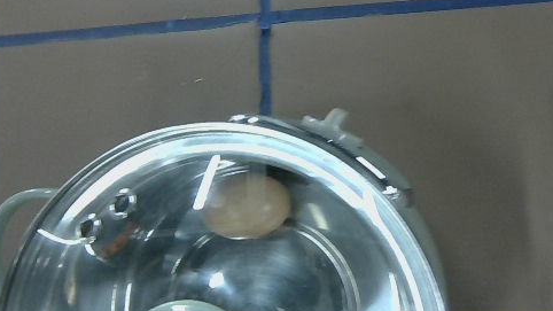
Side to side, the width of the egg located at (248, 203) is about 2.2 inches.
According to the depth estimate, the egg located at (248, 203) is 13.4 inches from the camera.
